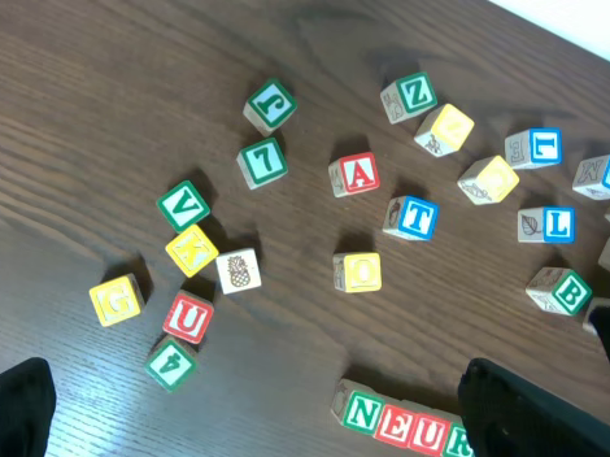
From the fingertips, the distance to the yellow-topped cube @ [448, 125] comes to 0.327 m.
The distance between the lens and the yellow-faced cube @ [191, 248] is 0.320 m.
Taken left-right from the claw, the yellow cube @ [116, 296] is located 0.102 m to the left.
In this image, the block @ [606, 173] sits on the gripper's right.
The yellow-faced cube @ [191, 248] is positioned to the gripper's left.
